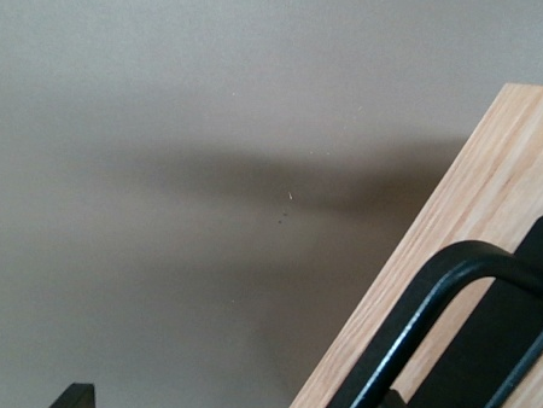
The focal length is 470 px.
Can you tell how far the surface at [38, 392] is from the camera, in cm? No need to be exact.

About 41 centimetres.

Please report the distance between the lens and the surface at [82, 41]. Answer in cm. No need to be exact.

Estimated at 33 centimetres.

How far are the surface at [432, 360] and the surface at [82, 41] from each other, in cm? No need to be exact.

roughly 30 centimetres

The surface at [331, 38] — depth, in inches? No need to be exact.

Its depth is about 14 inches.

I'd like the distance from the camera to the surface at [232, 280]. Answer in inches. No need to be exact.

About 16 inches.

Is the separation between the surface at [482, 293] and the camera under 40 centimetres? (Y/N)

Y

